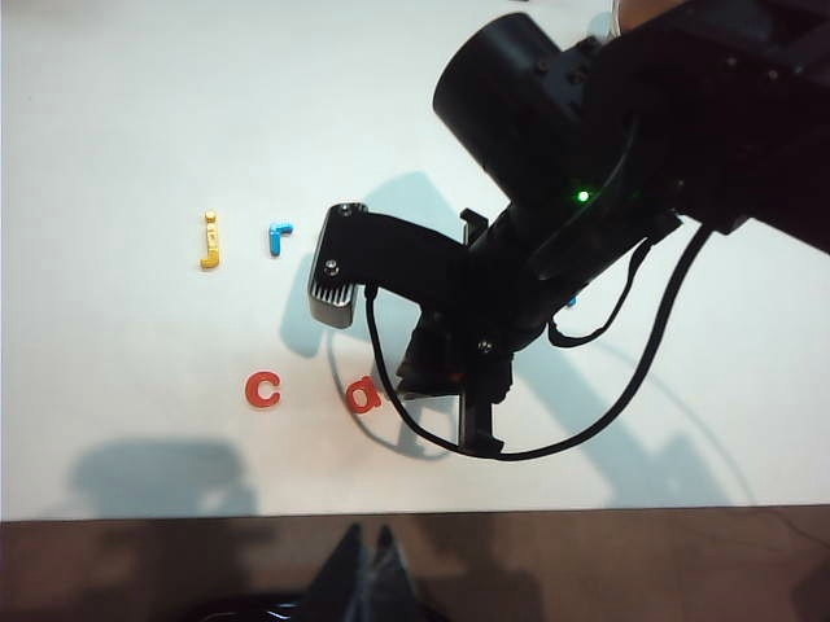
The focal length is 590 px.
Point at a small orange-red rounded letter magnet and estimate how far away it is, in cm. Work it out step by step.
Position in the image: (370, 401)
Edges: (347, 403), (375, 389)
Apparent size = sqrt((375 - 347)**2 + (403 - 389)**2) = 31 px
Physical size ~ 2.2 cm
Distance from the camera = focal length * physical size / apparent size = 590 * 2.2 / 31 = 41.9 cm
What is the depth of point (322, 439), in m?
0.40
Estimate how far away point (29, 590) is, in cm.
92.8
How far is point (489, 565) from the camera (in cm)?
109.3
